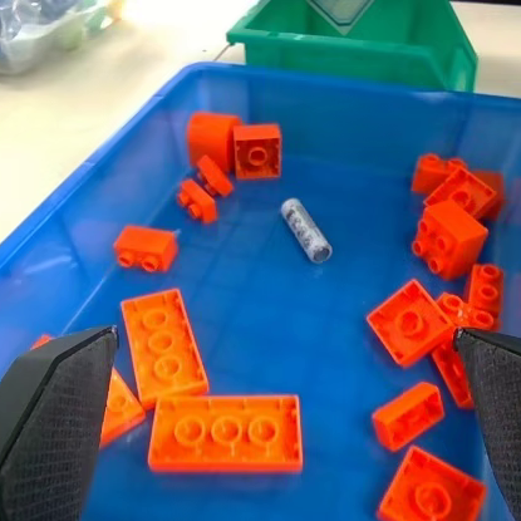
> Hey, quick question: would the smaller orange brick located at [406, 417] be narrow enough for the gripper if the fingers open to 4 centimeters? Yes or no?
yes
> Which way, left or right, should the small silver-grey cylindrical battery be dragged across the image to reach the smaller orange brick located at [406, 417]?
right
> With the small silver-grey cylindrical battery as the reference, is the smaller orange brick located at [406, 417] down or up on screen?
down
